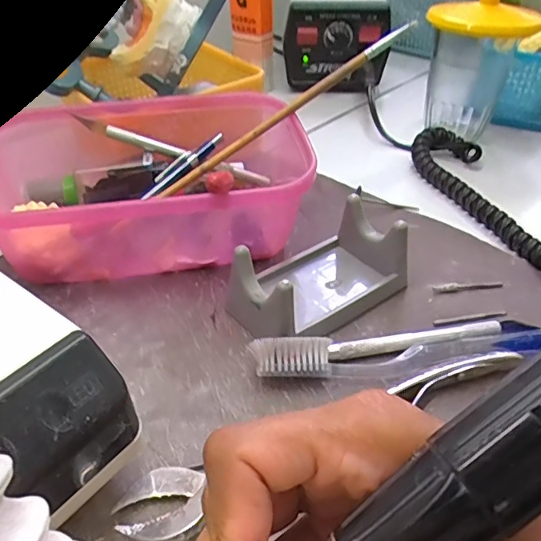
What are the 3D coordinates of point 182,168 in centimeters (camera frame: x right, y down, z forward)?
(-5.8, -6.7, 34.6)

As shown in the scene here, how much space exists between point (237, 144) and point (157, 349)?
13.5 centimetres

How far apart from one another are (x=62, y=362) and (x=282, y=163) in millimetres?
225

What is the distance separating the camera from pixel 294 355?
0.817ft

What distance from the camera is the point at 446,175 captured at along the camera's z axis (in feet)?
1.296

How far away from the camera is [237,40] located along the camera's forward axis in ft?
1.741

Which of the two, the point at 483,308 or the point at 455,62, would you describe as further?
the point at 455,62

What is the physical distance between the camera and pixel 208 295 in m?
0.303

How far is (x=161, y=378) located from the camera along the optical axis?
25.6 centimetres

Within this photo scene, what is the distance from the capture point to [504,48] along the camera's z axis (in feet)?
1.404

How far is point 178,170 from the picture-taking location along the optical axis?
0.345 m

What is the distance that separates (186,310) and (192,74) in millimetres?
274

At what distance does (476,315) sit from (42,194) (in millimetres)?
271

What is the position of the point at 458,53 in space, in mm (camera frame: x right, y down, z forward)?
(142, -165, 412)

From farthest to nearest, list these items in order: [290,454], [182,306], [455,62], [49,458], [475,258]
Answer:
[455,62]
[475,258]
[182,306]
[49,458]
[290,454]

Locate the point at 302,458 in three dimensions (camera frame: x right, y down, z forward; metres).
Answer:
(0.008, 0.049, 0.134)

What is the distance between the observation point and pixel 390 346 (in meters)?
0.265

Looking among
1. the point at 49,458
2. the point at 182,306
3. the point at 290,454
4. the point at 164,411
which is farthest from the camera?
the point at 182,306

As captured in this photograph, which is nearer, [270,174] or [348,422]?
[348,422]

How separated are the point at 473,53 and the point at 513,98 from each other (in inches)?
2.66

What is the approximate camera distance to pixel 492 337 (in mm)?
266

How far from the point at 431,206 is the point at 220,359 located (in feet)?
0.731

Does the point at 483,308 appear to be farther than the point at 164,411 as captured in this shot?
Yes
